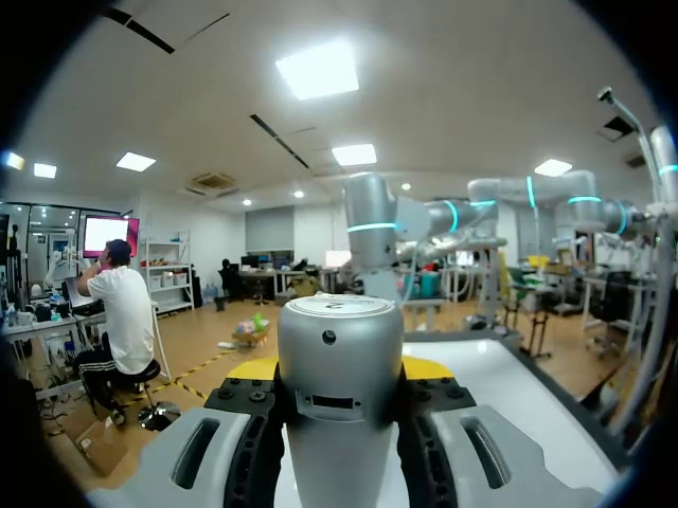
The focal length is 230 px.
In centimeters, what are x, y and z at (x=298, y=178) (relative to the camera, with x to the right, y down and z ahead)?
(-89.2, -161.0, 404.8)

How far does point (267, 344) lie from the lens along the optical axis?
2.542 m

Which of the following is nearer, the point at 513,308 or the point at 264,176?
the point at 513,308

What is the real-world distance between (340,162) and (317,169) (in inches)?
19.73

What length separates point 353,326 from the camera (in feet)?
0.233

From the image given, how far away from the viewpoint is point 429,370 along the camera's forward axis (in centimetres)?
8.3

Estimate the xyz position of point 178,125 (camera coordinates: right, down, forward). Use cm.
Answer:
(-191.6, -157.9, 168.6)

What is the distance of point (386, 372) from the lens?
7.4 centimetres

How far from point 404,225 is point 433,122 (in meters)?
2.520

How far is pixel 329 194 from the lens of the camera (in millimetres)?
4952

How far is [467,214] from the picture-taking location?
2.066 feet

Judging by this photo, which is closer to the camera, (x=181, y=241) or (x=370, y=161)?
(x=370, y=161)

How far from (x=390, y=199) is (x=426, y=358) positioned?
454mm

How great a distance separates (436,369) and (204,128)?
300.6 cm

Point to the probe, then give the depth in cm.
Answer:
[339,382], 6.9 cm

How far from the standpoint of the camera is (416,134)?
8.308 feet

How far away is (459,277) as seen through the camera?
15.014ft

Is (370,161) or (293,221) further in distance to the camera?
(293,221)
